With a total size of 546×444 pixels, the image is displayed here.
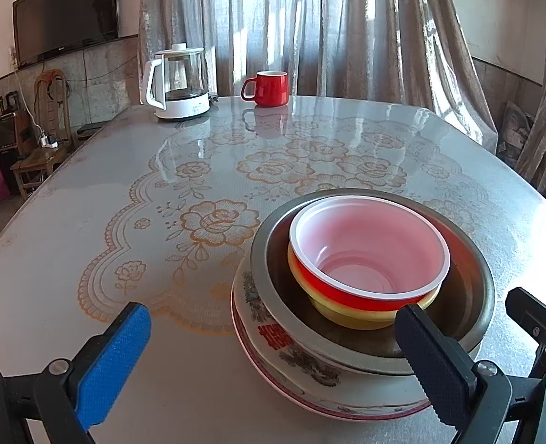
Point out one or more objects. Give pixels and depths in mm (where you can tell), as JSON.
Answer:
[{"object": "metal bowl", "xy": [465, 304], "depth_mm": 164}, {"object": "red mug", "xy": [267, 88], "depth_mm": 681}, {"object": "yellow bowl", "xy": [345, 316], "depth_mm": 163}, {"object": "glass kettle", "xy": [179, 85]}, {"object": "red bowl", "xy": [369, 262], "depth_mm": 238}]

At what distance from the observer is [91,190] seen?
38.1 cm

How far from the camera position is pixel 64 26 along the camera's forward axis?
4.353 feet

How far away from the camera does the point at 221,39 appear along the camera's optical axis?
1.544 metres

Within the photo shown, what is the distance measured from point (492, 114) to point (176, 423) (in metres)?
2.947

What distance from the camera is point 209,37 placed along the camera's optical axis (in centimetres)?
151.6

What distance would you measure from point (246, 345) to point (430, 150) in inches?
21.35

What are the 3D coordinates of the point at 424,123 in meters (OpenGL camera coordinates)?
(0.409, 0.264, -0.686)

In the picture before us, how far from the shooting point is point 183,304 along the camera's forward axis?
23.5cm

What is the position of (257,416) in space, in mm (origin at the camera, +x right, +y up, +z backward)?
(-10, -128, -163)

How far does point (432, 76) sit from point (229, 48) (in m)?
1.272

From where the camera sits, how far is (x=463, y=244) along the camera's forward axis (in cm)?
19.7

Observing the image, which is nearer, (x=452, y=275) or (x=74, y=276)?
(x=452, y=275)

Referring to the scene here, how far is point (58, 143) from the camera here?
5.522ft

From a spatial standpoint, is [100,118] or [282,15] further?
[100,118]

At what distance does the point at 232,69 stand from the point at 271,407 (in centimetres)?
183.1

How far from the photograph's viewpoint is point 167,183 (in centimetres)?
39.8

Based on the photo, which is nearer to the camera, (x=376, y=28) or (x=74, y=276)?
(x=74, y=276)
